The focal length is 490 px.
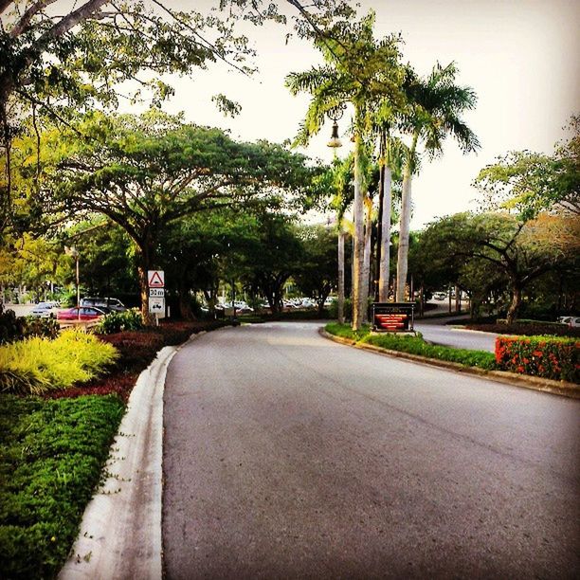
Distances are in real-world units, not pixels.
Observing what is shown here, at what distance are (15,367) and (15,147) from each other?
525 cm

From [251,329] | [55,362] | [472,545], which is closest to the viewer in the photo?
[472,545]

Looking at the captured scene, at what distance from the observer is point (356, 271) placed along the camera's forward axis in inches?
929

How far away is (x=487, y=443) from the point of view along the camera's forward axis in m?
5.88

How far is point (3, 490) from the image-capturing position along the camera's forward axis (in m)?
3.77

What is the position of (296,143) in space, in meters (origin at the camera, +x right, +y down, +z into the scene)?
(0.26, -6.15, 20.52)

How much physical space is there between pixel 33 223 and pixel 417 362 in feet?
43.4

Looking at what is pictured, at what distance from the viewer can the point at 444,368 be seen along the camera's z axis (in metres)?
12.6

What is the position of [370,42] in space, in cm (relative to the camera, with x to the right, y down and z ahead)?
(121, -375, 740)

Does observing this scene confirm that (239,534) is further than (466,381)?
No

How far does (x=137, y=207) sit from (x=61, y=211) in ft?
12.7

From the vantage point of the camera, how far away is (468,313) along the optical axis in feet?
193

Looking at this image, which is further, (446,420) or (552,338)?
(552,338)

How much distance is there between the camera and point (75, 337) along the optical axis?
11.6 metres

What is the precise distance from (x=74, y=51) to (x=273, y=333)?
21.0 meters

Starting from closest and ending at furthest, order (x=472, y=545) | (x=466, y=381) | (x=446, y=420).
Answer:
(x=472, y=545) → (x=446, y=420) → (x=466, y=381)

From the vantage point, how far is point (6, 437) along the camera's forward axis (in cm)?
507

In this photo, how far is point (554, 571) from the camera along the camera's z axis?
323 centimetres

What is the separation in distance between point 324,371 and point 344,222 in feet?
58.4

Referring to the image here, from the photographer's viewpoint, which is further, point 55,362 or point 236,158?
point 236,158

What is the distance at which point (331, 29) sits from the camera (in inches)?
283

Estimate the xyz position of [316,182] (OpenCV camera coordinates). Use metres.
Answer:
(1.02, -4.20, 19.08)

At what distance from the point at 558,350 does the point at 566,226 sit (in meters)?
11.0
